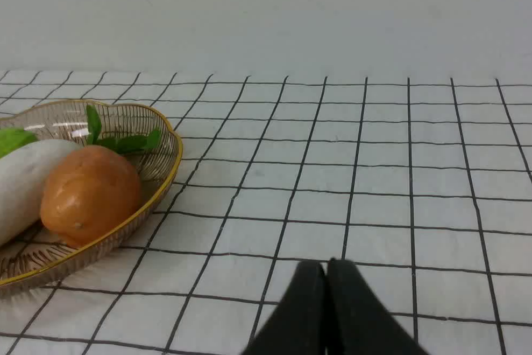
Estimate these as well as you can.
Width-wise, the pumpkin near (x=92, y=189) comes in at 0.072 m.
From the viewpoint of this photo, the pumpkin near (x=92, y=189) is 0.335 m away.
